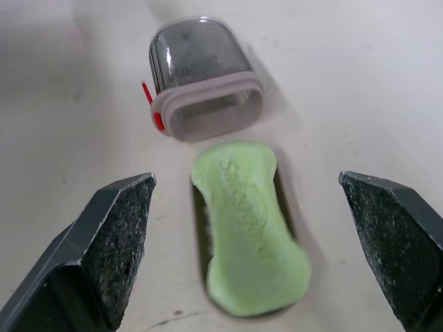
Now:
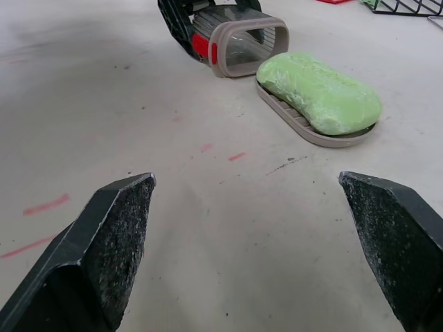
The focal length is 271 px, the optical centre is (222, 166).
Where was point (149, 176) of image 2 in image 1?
on the gripper
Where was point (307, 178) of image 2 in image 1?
out of view
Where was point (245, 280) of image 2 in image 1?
out of view
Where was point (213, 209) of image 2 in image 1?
out of view
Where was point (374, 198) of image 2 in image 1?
on the gripper
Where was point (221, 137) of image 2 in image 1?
hidden
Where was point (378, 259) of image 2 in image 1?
on the gripper
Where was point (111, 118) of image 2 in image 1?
[31, 190]
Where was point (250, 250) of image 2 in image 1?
out of view
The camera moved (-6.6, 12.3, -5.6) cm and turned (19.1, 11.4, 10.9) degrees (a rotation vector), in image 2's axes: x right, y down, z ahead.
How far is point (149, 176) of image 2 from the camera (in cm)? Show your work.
In image 1: it moves with the camera, so can't triangulate
Depth by eye ≈ 10.2 cm
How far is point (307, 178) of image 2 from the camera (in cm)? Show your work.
In image 1: out of view, so can't triangulate
Depth by eye ≈ 14.4 cm
